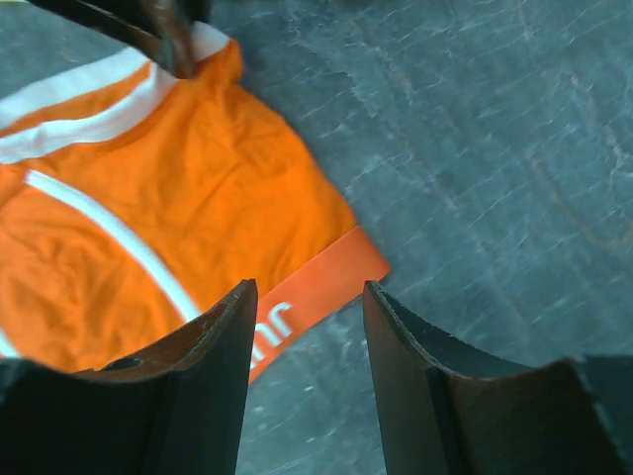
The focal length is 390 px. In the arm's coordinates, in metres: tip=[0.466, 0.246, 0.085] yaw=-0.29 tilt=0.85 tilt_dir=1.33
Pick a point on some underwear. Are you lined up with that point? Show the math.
Underwear: at (154, 190)
Going straight down, the gripper lands at: (317, 274)
Gap right in the image ≈ -0.092 m
Gap up in the image ≈ 0.048 m
Image right, in the arm's axes = (cos(yaw), sin(yaw)) = (cos(-0.29), sin(-0.29)) = (0.958, -0.286)
Image up, in the arm's axes = (-sin(yaw), cos(yaw)) = (0.286, 0.958)
Move = gap right × image right + gap up × image up = -0.092 × (0.958, -0.286) + 0.048 × (0.286, 0.958) = (-0.074, 0.072) m
New position = tip + move = (0.466, 0.246) + (-0.074, 0.072) = (0.392, 0.318) m
Distance to move = √((-0.074)² + 0.072²) = 0.103 m
Lined up (within 0.02 m)? 0.103 ≥ 0.02, so no
